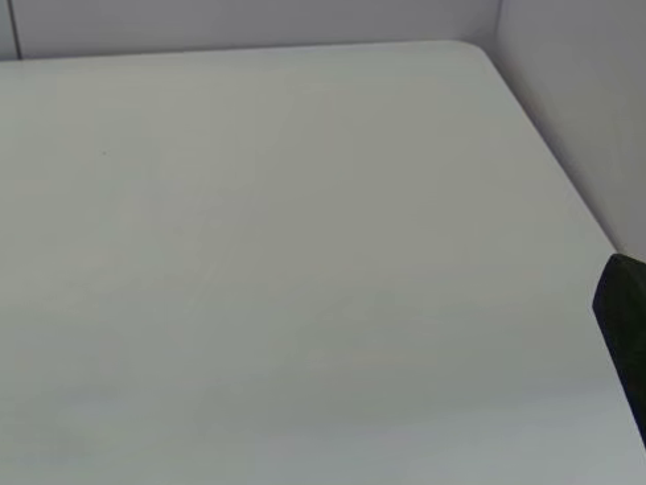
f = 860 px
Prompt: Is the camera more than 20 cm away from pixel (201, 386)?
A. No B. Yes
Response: B. Yes

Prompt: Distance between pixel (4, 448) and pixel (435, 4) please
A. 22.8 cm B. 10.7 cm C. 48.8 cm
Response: C. 48.8 cm

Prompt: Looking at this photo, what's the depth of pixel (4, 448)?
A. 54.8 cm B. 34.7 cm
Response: B. 34.7 cm

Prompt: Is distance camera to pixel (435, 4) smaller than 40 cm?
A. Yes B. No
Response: B. No

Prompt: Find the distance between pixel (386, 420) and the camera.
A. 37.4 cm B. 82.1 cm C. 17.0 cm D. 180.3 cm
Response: A. 37.4 cm

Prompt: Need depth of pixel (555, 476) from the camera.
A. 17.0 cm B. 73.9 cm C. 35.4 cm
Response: C. 35.4 cm

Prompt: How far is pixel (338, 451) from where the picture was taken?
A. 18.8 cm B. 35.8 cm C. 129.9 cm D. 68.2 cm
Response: B. 35.8 cm

